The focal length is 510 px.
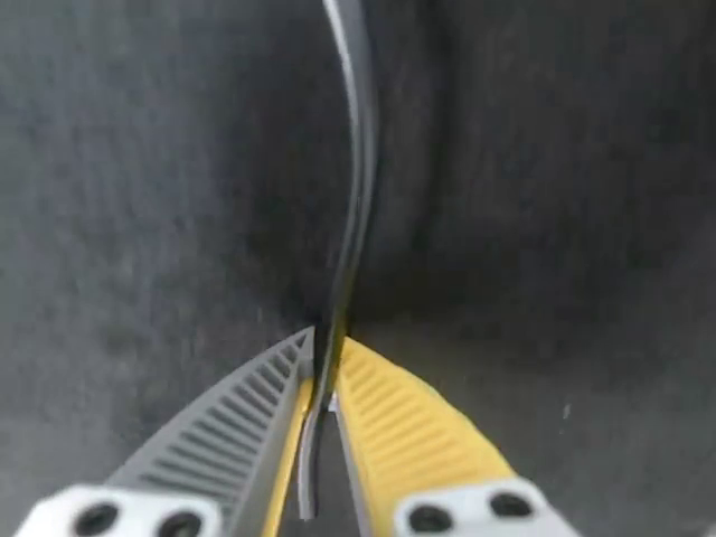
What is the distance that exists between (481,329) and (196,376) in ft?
0.23

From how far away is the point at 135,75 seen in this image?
0.08 m

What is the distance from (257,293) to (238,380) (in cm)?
1.8

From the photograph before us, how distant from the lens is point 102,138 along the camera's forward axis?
84 mm

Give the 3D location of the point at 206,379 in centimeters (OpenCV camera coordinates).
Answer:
(-3.5, 2.9, 12.7)

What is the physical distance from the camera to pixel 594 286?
0.11 metres

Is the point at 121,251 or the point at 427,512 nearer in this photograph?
the point at 427,512

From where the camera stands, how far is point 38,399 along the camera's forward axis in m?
0.14

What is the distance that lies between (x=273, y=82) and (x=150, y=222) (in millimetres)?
37

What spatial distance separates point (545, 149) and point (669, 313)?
0.173ft

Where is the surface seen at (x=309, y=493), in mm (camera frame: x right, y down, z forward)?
(-11, 68, 151)

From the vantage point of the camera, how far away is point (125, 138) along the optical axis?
0.08 meters

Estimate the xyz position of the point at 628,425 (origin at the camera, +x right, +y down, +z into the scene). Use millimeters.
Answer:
(76, 44, 138)

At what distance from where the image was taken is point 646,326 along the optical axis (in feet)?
0.37

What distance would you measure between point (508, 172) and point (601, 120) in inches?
0.63

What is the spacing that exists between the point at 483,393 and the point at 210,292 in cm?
7.3

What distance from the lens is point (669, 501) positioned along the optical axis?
0.544 ft

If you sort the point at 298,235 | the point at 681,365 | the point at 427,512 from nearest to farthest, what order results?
the point at 427,512
the point at 298,235
the point at 681,365

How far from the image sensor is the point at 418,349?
0.393 ft

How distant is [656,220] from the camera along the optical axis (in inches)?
3.72

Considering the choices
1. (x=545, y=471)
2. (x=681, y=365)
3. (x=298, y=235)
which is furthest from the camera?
(x=545, y=471)

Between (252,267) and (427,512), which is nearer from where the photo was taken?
(427,512)

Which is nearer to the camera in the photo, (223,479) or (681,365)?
(223,479)
